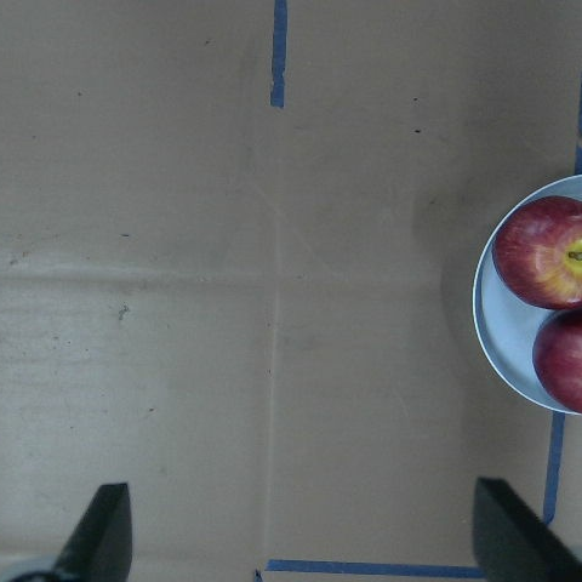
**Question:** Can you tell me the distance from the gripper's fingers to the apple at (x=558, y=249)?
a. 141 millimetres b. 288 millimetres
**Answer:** b

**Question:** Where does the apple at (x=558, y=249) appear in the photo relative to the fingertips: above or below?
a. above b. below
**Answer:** a

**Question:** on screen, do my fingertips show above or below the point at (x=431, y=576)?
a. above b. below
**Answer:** a

